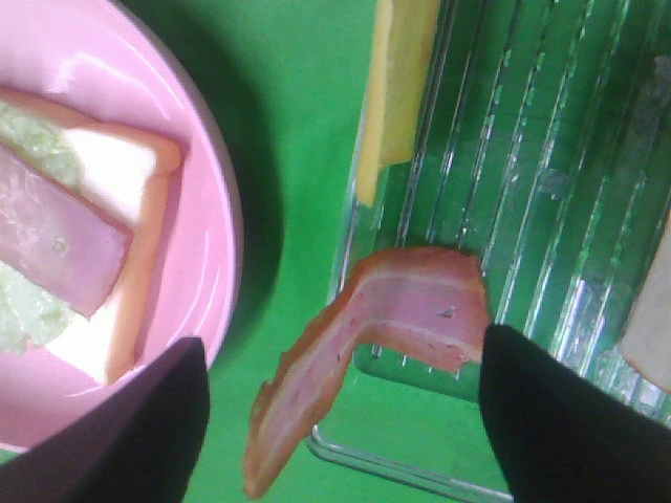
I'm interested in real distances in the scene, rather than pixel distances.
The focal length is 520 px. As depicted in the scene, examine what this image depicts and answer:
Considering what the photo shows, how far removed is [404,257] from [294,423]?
7.8cm

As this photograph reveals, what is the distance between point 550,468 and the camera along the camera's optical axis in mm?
88

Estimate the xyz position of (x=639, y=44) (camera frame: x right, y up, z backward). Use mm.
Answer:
(102, 63, -178)

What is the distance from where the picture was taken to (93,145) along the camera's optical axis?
0.201m

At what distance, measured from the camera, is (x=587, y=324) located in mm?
202

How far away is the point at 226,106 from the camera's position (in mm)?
212

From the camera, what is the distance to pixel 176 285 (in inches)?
9.06

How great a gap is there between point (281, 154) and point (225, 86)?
35 millimetres

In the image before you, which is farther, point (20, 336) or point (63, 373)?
point (63, 373)

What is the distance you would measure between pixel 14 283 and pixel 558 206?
0.703ft

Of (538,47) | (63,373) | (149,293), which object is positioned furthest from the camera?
(63,373)

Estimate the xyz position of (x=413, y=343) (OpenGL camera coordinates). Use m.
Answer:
(0.031, -0.045, -0.213)

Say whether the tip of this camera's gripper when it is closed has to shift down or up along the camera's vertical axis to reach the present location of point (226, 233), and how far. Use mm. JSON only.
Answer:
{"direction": "up", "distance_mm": 31}

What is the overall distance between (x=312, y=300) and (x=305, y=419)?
0.071 meters

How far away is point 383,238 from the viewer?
0.210 m

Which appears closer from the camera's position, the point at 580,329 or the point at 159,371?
the point at 159,371

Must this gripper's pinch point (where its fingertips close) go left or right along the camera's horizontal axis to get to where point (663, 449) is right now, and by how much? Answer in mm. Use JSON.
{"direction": "right", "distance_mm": 44}

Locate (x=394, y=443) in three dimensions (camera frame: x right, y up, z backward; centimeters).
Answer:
(2.6, -9.3, -23.3)

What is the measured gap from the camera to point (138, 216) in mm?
205

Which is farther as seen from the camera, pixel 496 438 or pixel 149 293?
pixel 149 293

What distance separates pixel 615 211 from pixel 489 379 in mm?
111

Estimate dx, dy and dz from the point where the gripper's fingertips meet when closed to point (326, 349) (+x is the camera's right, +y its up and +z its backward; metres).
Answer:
(-0.003, -0.006, -0.048)

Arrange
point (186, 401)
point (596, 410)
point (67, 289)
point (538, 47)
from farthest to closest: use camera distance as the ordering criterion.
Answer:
1. point (67, 289)
2. point (538, 47)
3. point (186, 401)
4. point (596, 410)

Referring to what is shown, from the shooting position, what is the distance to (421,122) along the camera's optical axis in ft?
0.649

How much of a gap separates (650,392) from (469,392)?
0.067m

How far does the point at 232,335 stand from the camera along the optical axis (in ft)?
0.775

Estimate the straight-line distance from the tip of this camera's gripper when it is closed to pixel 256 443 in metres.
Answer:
0.035
